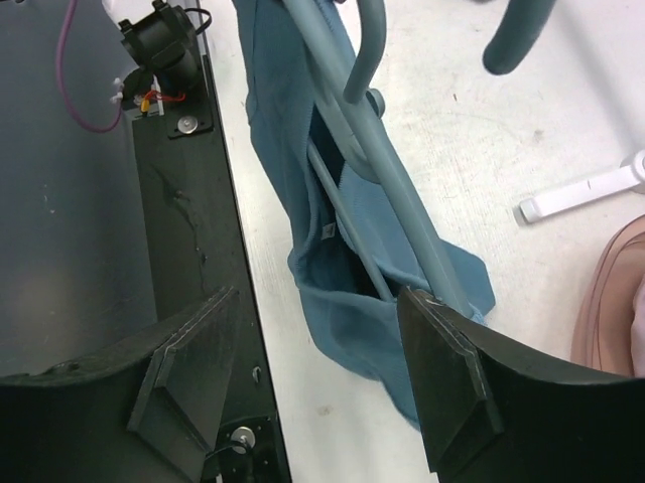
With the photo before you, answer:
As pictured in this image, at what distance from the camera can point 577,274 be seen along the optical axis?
1.681 feet

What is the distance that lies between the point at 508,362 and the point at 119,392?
6.9cm

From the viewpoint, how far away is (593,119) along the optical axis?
0.563 meters

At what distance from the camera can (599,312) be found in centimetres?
43.5

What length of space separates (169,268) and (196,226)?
67mm

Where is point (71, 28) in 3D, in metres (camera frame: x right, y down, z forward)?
(-0.420, -0.356, 0.660)

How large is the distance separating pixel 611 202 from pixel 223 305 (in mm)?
593

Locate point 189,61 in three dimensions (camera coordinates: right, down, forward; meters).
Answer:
(-0.188, -0.258, 0.569)

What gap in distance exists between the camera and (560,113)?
56.8 cm

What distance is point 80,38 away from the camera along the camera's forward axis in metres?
0.654

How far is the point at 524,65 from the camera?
590 mm

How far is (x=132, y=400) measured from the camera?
0.219ft

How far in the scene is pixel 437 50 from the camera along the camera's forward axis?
606 millimetres

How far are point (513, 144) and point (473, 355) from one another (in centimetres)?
56.1

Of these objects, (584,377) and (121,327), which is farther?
(121,327)

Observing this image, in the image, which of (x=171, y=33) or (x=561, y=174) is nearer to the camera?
(x=171, y=33)

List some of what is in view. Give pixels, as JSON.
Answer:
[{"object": "hanger", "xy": [403, 201]}]

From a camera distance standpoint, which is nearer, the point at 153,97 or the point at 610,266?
the point at 610,266
